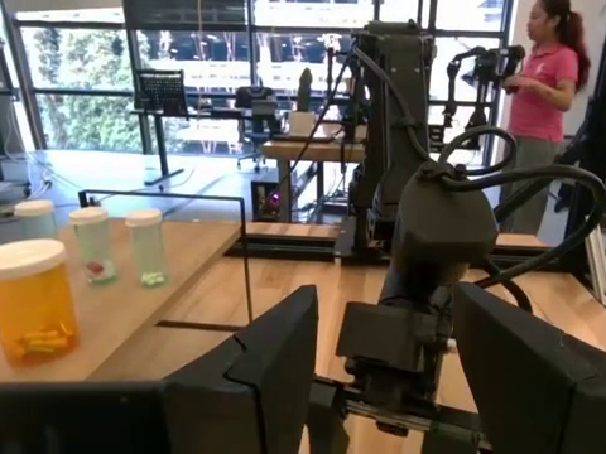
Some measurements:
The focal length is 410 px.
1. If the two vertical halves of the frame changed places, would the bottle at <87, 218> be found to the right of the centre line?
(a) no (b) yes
(b)
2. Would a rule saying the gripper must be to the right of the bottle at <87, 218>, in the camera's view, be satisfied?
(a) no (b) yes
(b)
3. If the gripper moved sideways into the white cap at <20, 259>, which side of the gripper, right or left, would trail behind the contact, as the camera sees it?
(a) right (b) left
(a)
